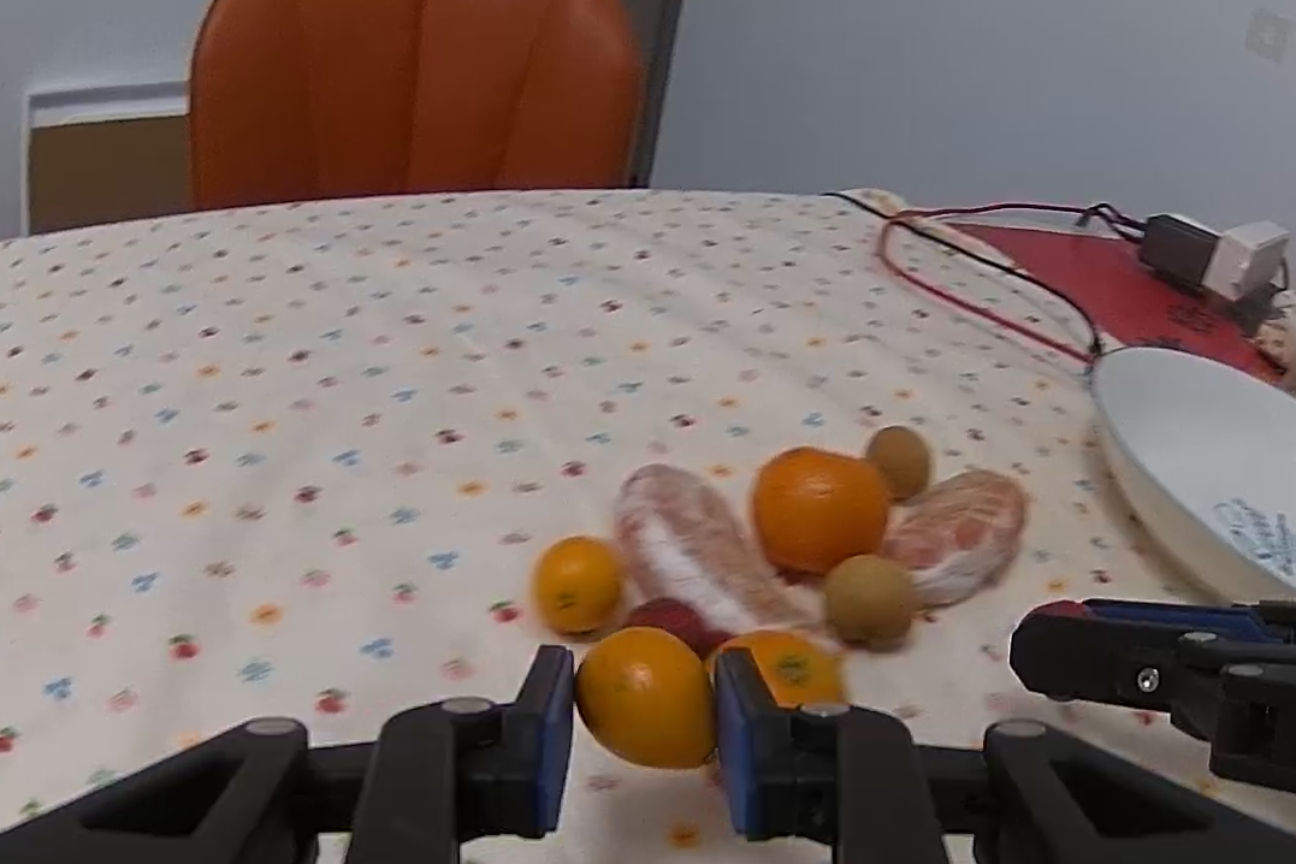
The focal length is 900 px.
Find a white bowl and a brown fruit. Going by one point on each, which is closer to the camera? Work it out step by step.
White bowl: pixel (1259, 496), depth ≈ 36.5 cm
Brown fruit: pixel (911, 474), depth ≈ 31.6 cm
Comparison: 31.6 < 36.5
Closer to the camera: brown fruit
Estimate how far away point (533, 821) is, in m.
0.101
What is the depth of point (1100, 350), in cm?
44.9
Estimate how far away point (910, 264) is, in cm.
53.9
